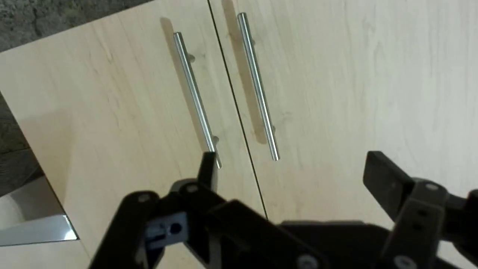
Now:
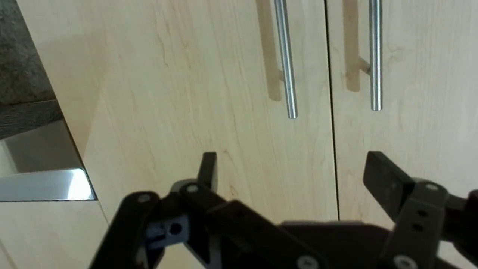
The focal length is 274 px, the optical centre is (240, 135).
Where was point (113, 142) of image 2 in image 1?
[87, 192]
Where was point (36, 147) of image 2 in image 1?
[23, 202]
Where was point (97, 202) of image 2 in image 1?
[79, 241]
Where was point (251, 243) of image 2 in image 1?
on the gripper
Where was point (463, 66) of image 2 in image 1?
[335, 123]
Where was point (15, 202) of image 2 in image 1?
[10, 246]
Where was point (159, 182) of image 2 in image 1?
hidden
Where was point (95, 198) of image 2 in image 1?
[77, 238]
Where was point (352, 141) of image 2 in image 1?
[270, 180]
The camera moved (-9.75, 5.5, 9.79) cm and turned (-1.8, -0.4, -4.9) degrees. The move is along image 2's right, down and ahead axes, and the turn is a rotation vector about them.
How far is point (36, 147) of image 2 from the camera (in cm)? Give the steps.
In image 1: (23, 202)
Lens distortion: small
Without the rotation = (23, 202) rotated by (1.8, 0.4, 4.9) degrees = (23, 174)
Disparity in y = 174 - 147 = 27 px
Pixels from centre = 174 - 135 = 39 px
Depth = (focal length * move down - pixels from centre * move ahead) / disparity = (274 * 5.5 - 39 * 9.79) / 27 = (1507 - 381.81) / 27 = 1125.19 / 27 = 41.7 cm
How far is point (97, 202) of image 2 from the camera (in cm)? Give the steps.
In image 1: (79, 241)
Lens distortion: small
Without the rotation = (79, 241) rotated by (1.8, 0.4, 4.9) degrees = (75, 217)
Disparity in x = 75 - 97 = -22 px
Pixels from centre = 75 - 240 = -165 px
Depth = (focal length * move right - pixels from centre * move ahead) / disparity = (274 * (-9.75) - (-165) * 9.79) / (-22) = (-2671.5 - (-1615.35)) / (-22) = -1056.15 / (-22) = 48.0 cm
